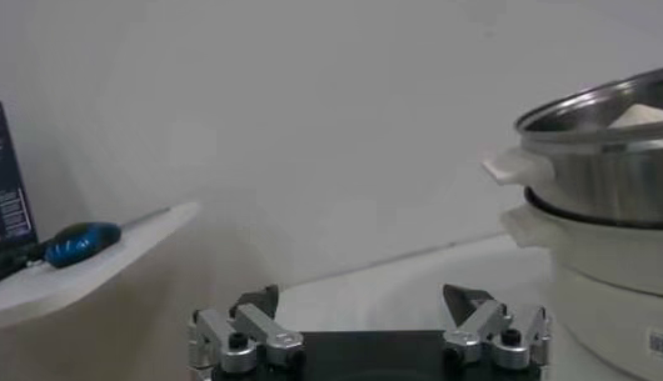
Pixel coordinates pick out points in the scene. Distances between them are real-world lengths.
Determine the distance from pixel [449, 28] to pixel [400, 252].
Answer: 37.8 cm.
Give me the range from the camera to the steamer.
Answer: 26.7 cm.
